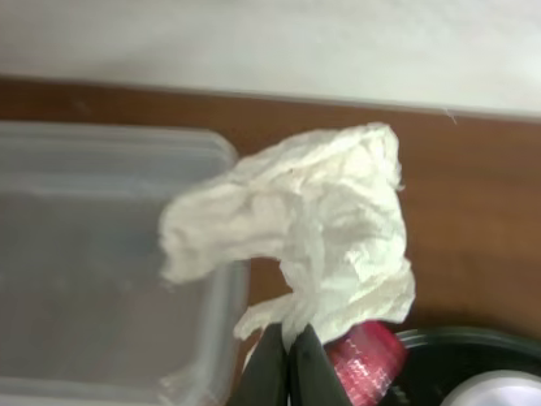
Input: Looking at this photo, would you say the point at (x=33, y=260) is nearer to the camera than the point at (x=338, y=398)? Return a boolean.
Output: false
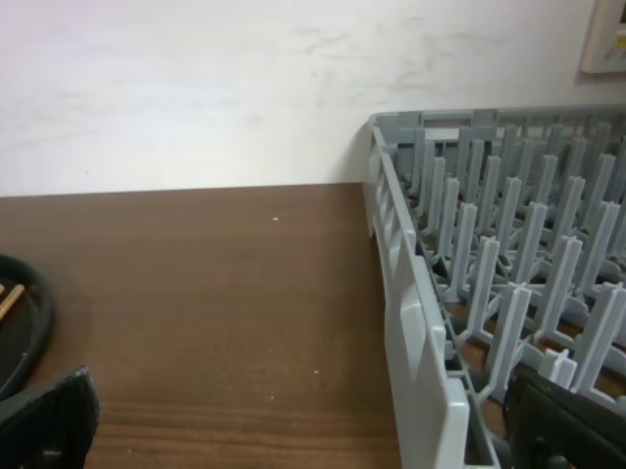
Input: Looking at this photo, would you say the point at (x=202, y=244) is nearer to the camera than the point at (x=243, y=418)? Return a boolean.
Output: false
